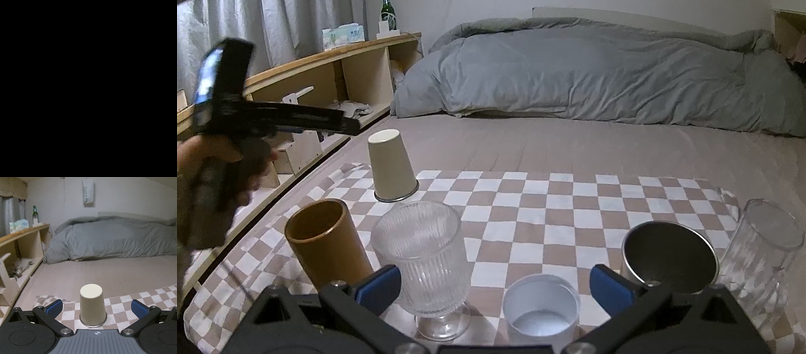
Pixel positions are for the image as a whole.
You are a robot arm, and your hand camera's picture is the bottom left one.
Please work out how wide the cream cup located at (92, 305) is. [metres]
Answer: 0.064 m wide.
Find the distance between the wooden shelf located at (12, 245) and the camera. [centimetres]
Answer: Its depth is about 68.4 cm.
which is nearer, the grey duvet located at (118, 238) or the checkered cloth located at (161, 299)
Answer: That would be the checkered cloth.
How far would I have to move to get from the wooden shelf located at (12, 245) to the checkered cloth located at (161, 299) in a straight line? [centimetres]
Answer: My estimate is 110.5 cm.
